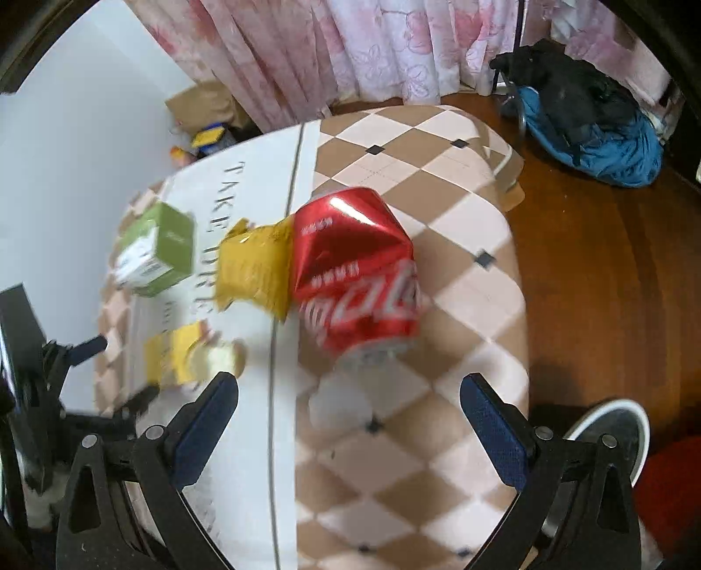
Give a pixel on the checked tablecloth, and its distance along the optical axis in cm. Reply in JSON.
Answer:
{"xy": [437, 460], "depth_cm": 15.5}

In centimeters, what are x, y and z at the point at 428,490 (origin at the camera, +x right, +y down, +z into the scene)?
(5.6, 13.7, 15.0)

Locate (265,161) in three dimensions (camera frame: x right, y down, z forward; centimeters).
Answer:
(-9.4, -15.3, 26.5)

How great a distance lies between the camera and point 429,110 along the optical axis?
0.23 meters

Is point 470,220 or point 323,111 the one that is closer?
point 470,220

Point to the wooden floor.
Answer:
(614, 285)

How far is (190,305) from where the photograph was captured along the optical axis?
9.58 inches

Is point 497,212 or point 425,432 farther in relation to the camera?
point 497,212

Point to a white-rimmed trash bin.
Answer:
(614, 421)

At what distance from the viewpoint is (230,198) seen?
0.868 feet

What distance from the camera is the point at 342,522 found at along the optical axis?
0.16 meters

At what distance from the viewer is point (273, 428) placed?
0.19 m

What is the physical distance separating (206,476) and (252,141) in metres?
0.39

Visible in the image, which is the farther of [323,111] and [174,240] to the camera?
[323,111]

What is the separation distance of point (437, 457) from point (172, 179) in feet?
1.54

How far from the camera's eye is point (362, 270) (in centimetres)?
14.8

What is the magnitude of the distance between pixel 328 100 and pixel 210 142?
452mm

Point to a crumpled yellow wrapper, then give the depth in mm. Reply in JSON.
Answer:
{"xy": [255, 267], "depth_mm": 185}

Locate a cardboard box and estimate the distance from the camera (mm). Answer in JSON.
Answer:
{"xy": [205, 105], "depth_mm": 694}

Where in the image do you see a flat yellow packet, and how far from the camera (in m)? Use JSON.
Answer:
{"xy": [175, 355], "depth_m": 0.219}

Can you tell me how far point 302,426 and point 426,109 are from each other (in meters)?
0.32

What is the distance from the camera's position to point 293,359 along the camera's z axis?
20.0 cm

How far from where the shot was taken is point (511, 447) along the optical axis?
6.4 centimetres
